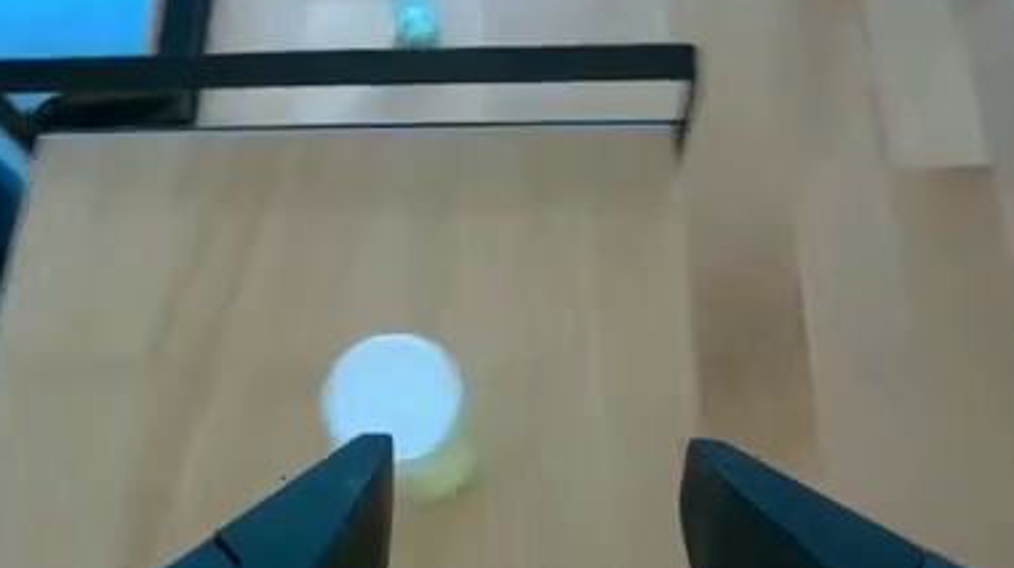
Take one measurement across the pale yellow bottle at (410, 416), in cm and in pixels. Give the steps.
True size ≈ 2.8 cm
Edges: (328, 429), (463, 408)
Apparent size = √((463 - 328)² + (429 - 408)²) = 137 px
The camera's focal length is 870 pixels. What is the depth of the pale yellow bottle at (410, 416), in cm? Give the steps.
Depth = focal length × true size / apparent size = 870 × 2.8 / 137 = 17.8 cm
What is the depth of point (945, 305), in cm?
38.5
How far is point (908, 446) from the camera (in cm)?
36.5
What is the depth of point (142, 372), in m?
0.248
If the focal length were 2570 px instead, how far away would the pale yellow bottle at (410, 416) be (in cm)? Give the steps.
Depth = focal length × true size / apparent size = 2570 × 2.8 / 137 = 52.5 cm
